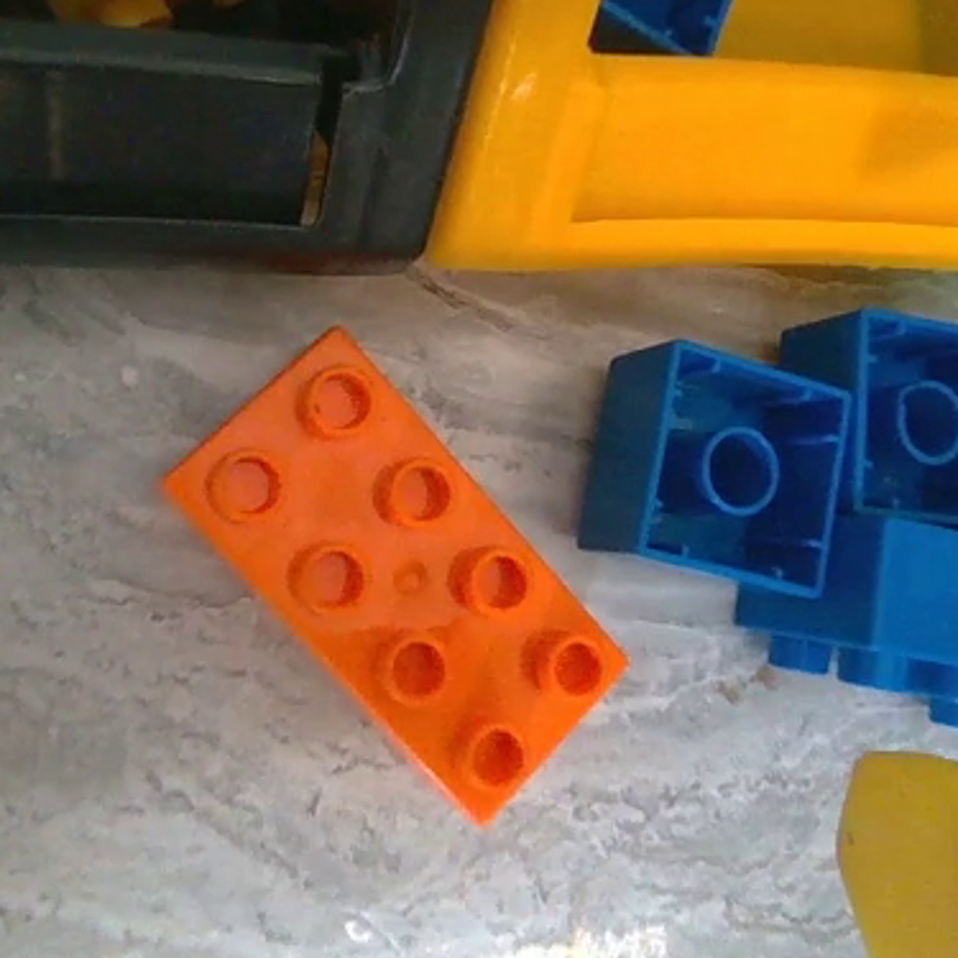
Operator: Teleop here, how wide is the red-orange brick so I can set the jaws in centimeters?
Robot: ~3.1 cm
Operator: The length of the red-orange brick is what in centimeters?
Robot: ~6.3 cm
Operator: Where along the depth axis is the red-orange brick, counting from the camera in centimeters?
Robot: ~13.2 cm
